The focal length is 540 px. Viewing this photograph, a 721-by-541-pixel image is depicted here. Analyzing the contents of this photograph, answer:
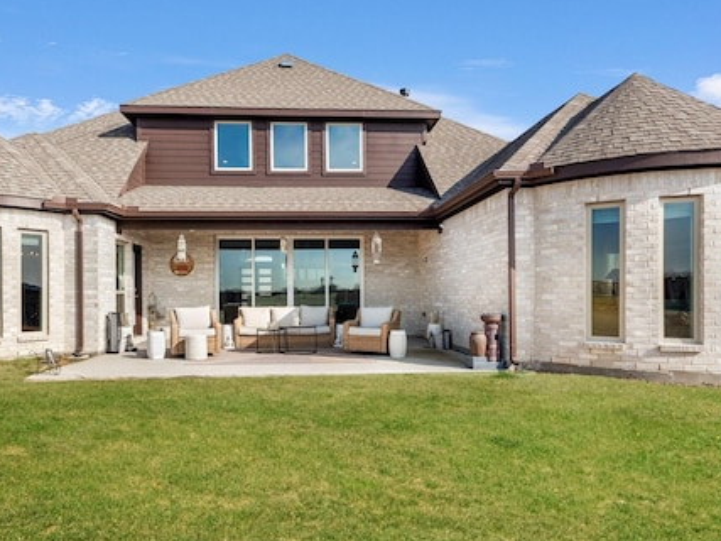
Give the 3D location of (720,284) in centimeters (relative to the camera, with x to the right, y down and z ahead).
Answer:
(514, 22, 796)

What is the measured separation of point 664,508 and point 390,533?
6.93 feet

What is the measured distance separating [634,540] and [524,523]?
67 centimetres

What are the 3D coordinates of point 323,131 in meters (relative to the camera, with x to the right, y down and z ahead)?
(-1.04, -3.81, 14.96)

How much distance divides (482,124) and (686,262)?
1039cm

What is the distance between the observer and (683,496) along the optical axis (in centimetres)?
421

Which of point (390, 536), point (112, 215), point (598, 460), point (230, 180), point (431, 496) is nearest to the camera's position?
point (390, 536)

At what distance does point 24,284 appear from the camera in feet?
33.4

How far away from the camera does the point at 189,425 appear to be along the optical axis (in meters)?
5.71

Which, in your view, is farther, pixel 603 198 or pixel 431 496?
pixel 603 198

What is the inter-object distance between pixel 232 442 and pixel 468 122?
1442cm

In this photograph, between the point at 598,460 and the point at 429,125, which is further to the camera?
the point at 429,125

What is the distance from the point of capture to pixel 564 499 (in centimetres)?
405

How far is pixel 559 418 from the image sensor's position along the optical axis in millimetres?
6106

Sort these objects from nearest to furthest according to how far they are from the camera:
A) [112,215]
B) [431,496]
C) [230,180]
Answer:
1. [431,496]
2. [112,215]
3. [230,180]

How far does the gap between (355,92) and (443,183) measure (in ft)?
13.9

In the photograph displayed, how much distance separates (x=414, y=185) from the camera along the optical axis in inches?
595

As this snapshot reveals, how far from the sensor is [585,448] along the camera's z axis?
520 centimetres

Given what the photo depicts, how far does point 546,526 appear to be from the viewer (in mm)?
3601

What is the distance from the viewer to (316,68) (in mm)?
17329

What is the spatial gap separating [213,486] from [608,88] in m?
10.6

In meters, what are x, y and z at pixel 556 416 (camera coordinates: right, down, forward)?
(2.22, 1.67, 6.16)
